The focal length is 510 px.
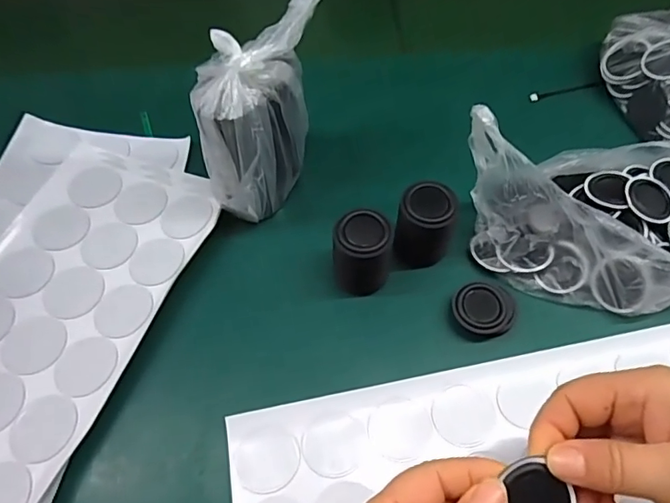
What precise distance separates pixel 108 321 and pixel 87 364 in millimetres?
31

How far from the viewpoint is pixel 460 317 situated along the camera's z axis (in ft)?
1.121

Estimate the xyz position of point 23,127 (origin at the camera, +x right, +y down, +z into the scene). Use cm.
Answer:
(-25.3, -10.1, 43.3)

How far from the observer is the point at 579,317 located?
1.168 ft

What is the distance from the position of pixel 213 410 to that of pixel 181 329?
58 millimetres

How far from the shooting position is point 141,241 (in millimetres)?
387

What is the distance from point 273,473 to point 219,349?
0.086m

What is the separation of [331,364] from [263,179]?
0.138 meters

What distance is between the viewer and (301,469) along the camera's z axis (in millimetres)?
309

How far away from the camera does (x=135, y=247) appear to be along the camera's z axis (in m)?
0.385

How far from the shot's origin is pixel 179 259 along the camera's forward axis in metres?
0.373

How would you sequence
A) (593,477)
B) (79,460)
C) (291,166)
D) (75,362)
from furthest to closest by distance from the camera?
(291,166)
(75,362)
(79,460)
(593,477)

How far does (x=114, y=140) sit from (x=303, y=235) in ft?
0.609

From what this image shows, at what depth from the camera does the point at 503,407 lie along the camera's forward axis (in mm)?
320

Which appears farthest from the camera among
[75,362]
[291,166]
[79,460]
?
[291,166]

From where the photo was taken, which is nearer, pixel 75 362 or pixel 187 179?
pixel 75 362

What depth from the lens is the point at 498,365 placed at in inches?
13.12

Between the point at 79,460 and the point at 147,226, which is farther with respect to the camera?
the point at 147,226

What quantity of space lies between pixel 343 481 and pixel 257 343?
0.346 feet

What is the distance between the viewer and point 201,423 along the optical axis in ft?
1.053

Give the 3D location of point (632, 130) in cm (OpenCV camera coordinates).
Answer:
(26.1, -10.6, 43.8)

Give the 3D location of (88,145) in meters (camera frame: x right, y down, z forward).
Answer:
(-0.204, -0.088, 0.438)

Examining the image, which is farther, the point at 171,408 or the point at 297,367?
the point at 297,367
